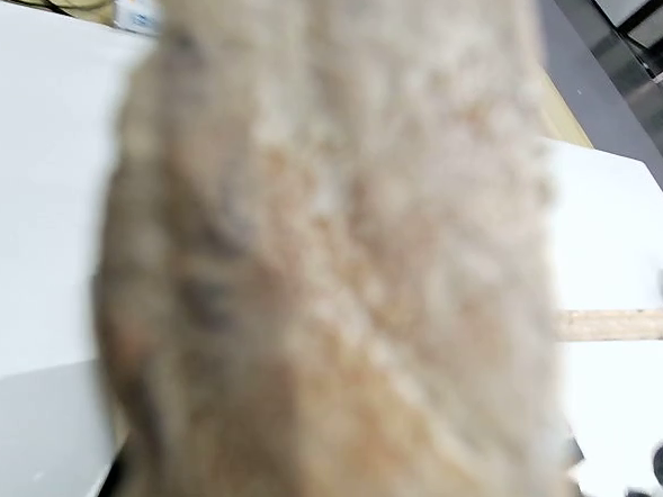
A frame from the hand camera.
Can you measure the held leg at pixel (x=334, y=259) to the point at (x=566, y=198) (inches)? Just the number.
24
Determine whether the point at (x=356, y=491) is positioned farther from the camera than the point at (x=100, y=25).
no
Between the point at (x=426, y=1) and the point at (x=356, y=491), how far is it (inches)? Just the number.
3
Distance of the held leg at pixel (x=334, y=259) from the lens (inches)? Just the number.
2
